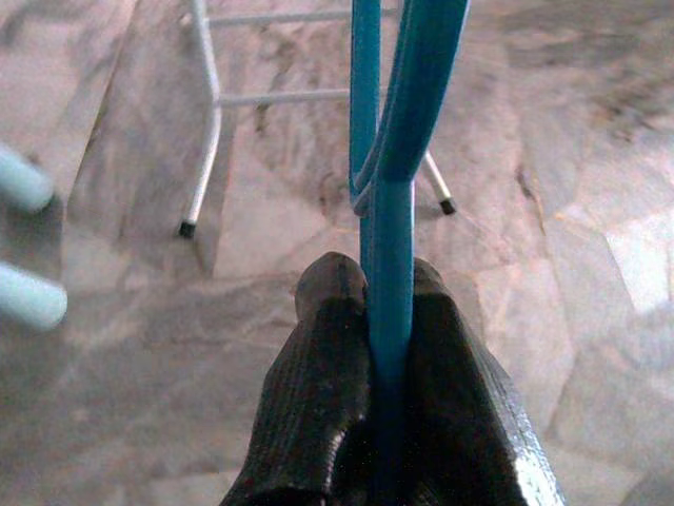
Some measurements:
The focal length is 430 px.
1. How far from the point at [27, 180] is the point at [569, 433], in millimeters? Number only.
1006
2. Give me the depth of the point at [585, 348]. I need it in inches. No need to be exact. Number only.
28
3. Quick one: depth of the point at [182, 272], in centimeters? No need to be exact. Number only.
76
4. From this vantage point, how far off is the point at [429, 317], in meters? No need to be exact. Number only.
0.07
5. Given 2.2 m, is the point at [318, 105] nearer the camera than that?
yes
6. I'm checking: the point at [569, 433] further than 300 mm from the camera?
yes
